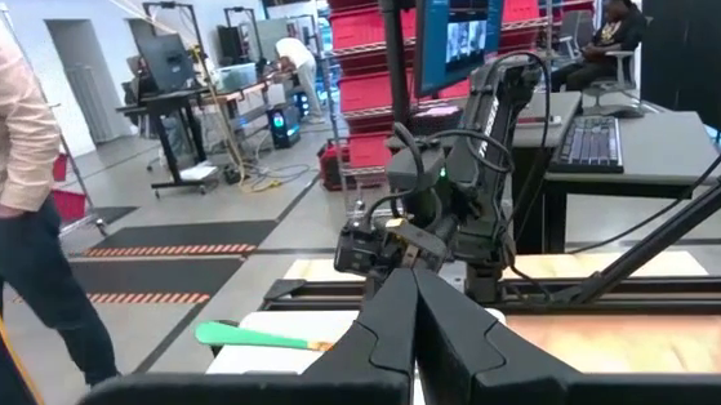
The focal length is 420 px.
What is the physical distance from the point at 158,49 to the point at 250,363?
4.003 metres

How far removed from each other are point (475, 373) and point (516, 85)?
0.600 m

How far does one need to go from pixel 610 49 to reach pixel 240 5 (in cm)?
425.3

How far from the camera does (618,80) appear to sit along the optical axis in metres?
3.845

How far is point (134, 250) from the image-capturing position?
3186 mm

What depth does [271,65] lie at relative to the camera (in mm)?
5236

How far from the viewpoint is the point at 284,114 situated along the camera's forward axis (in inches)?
208.03

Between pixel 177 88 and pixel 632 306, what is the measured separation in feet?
13.644

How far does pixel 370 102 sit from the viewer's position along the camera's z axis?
2416mm

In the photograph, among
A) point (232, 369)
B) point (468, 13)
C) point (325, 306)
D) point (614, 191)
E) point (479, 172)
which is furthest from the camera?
point (468, 13)

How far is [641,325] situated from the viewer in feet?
1.844

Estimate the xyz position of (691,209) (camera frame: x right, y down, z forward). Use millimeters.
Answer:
(433, 9, 523)

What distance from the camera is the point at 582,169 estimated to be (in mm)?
928

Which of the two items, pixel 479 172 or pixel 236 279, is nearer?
pixel 479 172

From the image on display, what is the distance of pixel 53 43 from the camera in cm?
498.5

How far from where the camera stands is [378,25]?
226.1 centimetres

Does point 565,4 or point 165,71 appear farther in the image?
point 565,4

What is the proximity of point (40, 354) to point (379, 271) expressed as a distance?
8.346 feet

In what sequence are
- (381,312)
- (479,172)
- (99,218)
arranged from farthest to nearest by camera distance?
(99,218)
(479,172)
(381,312)

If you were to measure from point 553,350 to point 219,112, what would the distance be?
429.5 cm

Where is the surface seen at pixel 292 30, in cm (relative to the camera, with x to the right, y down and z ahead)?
(-81.4, -206.2, 510.4)

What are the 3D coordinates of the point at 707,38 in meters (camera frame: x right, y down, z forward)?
(2.827, -1.341, 3.301)

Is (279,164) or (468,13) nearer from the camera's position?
(468,13)
